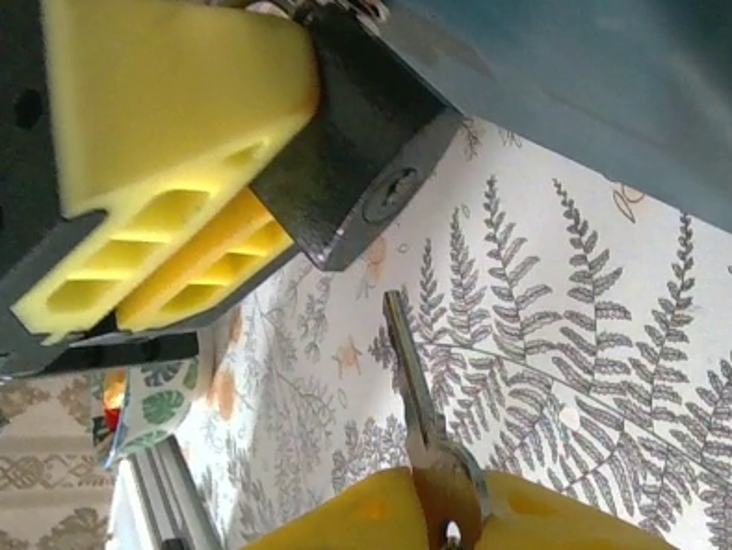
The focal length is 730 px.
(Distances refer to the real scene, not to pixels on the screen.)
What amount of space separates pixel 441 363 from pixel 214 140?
0.142 m

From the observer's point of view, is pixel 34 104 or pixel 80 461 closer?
pixel 34 104

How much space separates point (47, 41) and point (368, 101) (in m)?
0.045

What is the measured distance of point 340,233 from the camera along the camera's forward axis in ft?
0.354

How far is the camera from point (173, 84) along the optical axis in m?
0.102

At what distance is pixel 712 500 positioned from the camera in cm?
13.9

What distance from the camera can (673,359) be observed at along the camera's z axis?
0.150 metres

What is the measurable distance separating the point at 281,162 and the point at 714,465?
0.102m

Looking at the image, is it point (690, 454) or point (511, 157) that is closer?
point (690, 454)

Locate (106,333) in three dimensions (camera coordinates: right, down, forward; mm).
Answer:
(-48, 11, 141)

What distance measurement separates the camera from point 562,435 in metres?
0.178

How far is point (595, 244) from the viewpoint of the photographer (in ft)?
0.566

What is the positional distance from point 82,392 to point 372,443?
46.8 centimetres

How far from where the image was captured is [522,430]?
19.2 centimetres

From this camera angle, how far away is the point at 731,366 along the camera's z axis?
0.137 m

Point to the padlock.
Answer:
(366, 147)

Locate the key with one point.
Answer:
(409, 378)

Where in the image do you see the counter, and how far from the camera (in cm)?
[729,407], 13.7 cm

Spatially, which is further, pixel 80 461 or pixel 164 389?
pixel 80 461

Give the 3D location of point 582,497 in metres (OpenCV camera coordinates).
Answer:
(0.052, 0.053, 0.171)
